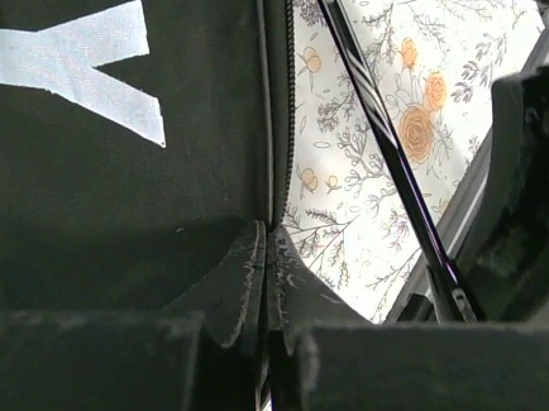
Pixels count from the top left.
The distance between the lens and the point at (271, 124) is 6.9in.
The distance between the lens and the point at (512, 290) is 6.1in.
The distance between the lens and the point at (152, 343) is 1.3in.
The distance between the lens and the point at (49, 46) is 6.6in.
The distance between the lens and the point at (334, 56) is 11.5in.
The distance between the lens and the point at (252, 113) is 6.9in.
